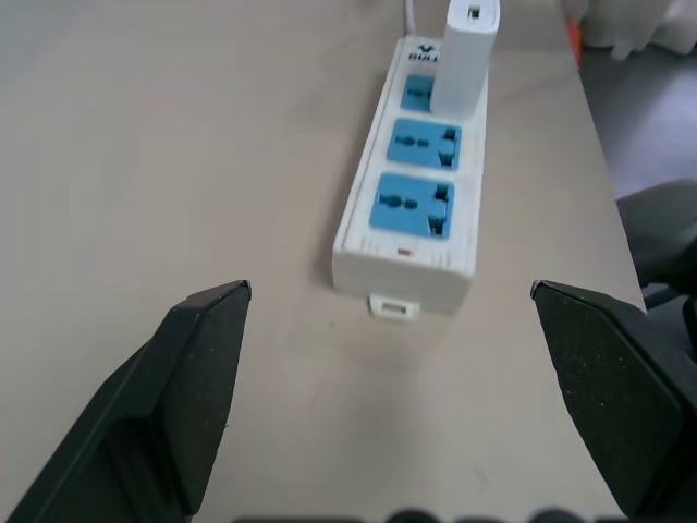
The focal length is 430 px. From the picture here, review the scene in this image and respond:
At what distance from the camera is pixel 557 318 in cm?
9.3

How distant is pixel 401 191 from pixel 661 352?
0.132 metres

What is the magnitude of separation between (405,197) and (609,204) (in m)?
0.131

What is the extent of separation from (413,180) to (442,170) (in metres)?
0.016

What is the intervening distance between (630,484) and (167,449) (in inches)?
2.85

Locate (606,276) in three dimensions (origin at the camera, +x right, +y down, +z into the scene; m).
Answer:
(0.127, 0.006, 0.210)

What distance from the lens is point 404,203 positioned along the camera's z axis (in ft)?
0.610

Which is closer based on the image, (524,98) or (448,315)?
(448,315)

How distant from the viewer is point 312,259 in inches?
8.47

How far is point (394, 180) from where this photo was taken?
0.630ft

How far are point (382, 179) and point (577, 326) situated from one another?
12.2 centimetres

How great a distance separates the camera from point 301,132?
0.884ft

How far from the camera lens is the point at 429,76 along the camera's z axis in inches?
9.32

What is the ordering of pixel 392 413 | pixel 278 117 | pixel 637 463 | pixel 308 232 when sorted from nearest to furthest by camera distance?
pixel 637 463, pixel 392 413, pixel 308 232, pixel 278 117

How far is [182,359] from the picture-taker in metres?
0.067

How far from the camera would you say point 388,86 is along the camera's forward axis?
0.773 feet

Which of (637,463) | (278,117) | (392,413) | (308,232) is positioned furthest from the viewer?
(278,117)

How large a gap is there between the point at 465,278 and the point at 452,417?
0.185 ft

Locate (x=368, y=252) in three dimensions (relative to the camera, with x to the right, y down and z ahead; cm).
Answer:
(0.8, -0.4, 17.3)

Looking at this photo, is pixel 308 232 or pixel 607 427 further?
pixel 308 232

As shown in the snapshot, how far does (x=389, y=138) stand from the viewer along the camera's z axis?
210mm

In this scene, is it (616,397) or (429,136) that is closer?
(616,397)

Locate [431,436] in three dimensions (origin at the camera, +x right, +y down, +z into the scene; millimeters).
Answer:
(33, 68, 168)
